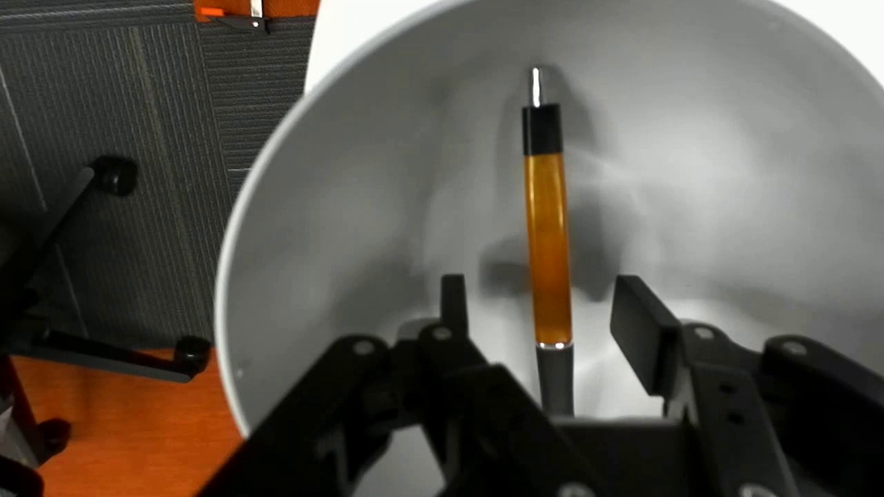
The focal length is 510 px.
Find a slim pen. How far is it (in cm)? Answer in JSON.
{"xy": [549, 249], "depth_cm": 15.3}
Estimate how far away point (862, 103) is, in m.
0.105
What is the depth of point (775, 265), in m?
0.155
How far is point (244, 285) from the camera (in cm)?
12.1
